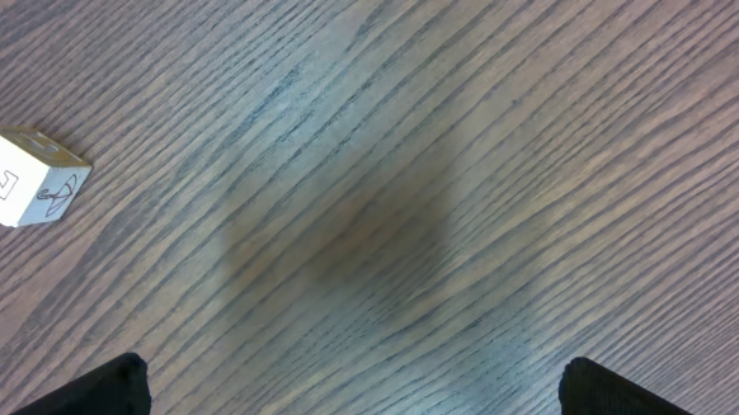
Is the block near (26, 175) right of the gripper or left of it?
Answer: left
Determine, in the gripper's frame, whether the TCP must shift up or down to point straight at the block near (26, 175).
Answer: up
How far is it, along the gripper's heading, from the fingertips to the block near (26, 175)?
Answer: about 82 millimetres
